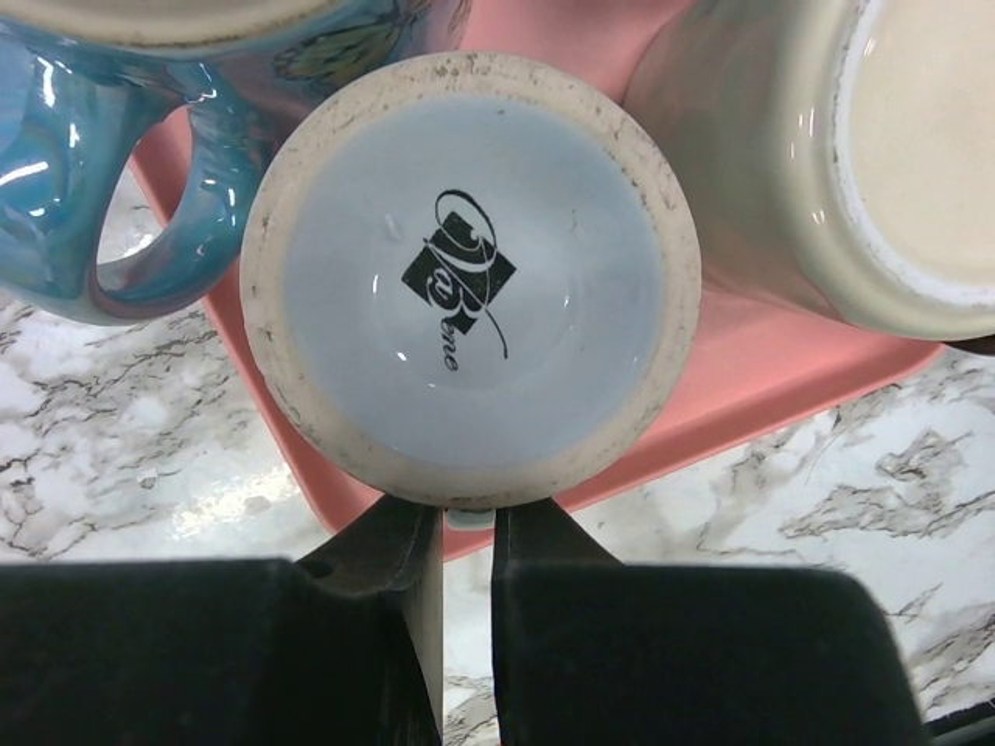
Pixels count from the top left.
If the aim is to nudge the cream mug @ (824, 131) so it ends up further from the blue mug @ (95, 70), should the gripper contact the cream mug @ (824, 131) on its right or left side from the camera's perspective? Answer: left
If you extend the line from the blue mug @ (95, 70) through the cream mug @ (824, 131) beyond the cream mug @ (824, 131), does it keep heading left or right horizontally? Answer: right
